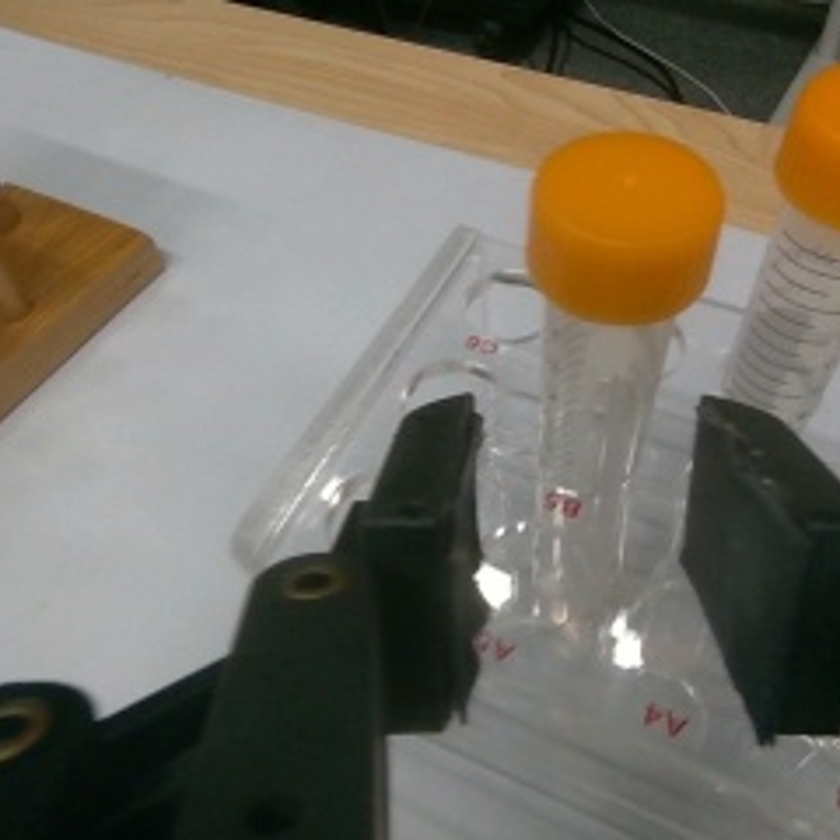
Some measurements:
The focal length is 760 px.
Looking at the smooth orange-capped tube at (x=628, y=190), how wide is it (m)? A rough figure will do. ~0.02 meters
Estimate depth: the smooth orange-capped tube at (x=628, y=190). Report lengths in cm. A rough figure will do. ~8 centimeters
